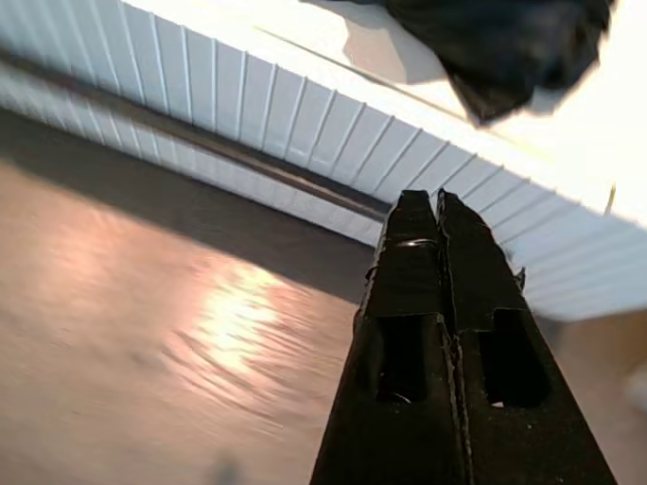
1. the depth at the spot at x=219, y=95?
About 48.7 cm.
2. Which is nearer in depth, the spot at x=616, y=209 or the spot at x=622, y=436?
That's the spot at x=616, y=209.
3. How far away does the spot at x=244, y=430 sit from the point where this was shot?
I'd say 74.9 cm.
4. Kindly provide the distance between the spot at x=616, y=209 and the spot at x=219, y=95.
Close to 31.7 cm.
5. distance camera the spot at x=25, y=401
About 72.8 cm.
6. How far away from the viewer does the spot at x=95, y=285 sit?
It's 77.3 cm away.
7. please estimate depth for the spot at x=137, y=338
Depth: 76.2 cm.
